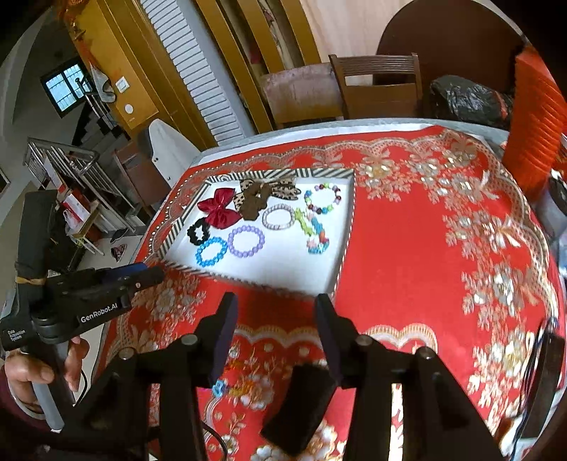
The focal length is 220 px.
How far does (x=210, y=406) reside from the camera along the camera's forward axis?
0.216 metres

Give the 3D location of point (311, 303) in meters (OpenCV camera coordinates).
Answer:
(0.048, 0.078, 0.267)

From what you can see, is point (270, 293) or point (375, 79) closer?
point (270, 293)

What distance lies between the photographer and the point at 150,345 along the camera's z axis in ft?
0.977

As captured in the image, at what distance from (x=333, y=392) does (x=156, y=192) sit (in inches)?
48.44

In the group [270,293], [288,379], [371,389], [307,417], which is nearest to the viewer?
[371,389]

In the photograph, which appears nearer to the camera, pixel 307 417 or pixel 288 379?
pixel 307 417

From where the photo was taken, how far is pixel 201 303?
320mm

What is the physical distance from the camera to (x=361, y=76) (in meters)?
0.714

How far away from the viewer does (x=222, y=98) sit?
0.938m

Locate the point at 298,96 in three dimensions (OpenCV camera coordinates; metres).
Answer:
(0.112, -0.670, 0.828)

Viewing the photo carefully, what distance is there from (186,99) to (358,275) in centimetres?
121.7

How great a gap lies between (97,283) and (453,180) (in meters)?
0.563

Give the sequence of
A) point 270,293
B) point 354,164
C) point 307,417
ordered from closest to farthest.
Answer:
point 307,417 → point 270,293 → point 354,164

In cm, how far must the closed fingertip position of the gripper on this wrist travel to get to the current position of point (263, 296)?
17.1

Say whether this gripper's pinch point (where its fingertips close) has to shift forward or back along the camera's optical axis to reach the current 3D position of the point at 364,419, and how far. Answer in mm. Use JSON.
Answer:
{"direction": "back", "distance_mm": 86}

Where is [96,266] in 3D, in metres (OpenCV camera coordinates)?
(-2.208, 0.293, 2.019)

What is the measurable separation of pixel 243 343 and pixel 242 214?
228 mm

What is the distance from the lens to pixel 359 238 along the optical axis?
11.79 inches

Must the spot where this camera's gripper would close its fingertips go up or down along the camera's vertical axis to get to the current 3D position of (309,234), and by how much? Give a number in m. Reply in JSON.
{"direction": "up", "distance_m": 0.049}

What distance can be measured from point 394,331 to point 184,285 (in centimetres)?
33.2

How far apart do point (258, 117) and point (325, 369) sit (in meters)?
1.159

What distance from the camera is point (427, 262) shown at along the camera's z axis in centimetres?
23.9

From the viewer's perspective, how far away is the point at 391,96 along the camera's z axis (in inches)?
25.77

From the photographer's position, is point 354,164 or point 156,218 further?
point 156,218

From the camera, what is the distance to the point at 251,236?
0.367 metres

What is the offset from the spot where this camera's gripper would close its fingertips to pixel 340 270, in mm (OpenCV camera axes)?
(76, -4, 113)
